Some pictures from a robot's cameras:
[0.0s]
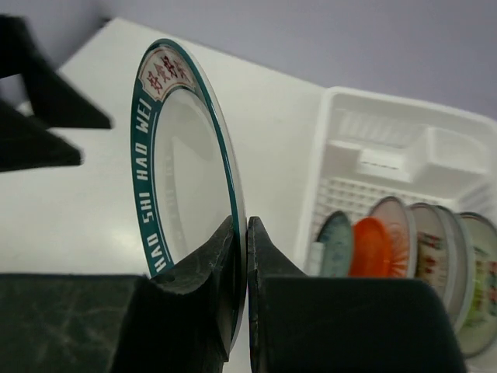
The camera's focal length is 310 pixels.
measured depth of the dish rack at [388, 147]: 0.621 m
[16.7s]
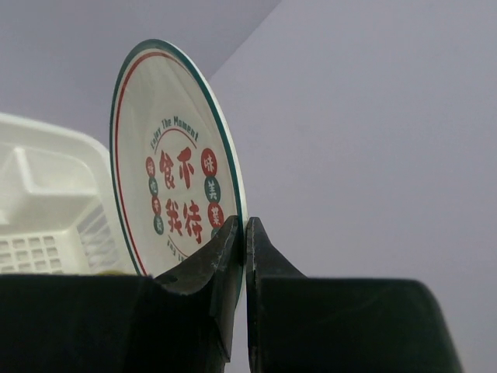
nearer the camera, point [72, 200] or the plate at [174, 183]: the plate at [174, 183]
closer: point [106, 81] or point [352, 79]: point [352, 79]
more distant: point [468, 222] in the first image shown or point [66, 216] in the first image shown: point [66, 216] in the first image shown
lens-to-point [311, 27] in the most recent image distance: 0.493 m
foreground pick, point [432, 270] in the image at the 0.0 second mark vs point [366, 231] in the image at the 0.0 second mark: point [432, 270] in the image at the 0.0 second mark
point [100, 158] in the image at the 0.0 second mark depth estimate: 0.642 m
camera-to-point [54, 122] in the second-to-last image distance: 0.300 m
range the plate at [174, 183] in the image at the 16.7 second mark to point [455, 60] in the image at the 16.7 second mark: 0.366 m
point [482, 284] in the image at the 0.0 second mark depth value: 0.398 m
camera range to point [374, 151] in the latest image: 0.402 m
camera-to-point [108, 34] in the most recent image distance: 0.446 m
